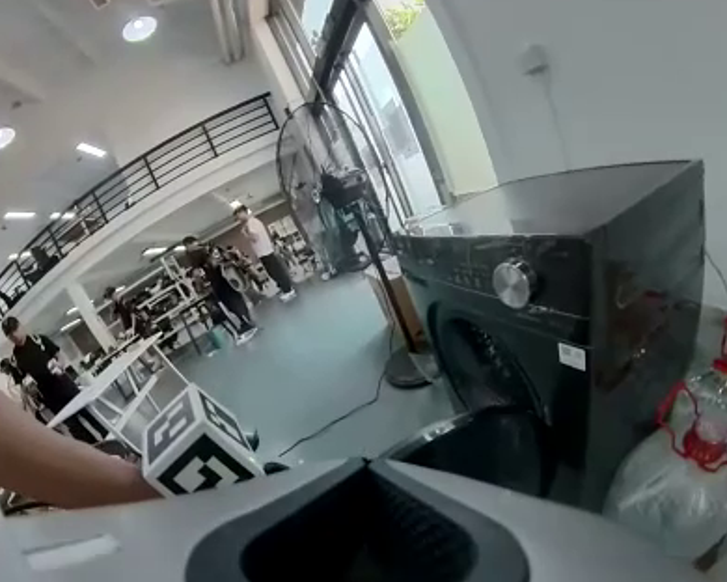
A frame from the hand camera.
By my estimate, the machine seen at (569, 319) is 29 centimetres from the camera.
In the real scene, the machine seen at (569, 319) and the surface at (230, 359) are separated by 317 centimetres, point to point.
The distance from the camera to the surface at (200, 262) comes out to 361 centimetres.
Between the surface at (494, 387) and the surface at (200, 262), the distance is 397 centimetres.
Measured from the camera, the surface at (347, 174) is 120 centimetres away.
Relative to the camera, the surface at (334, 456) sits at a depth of 117 centimetres.
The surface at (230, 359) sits 286 centimetres from the camera.
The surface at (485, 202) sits 64 centimetres from the camera.
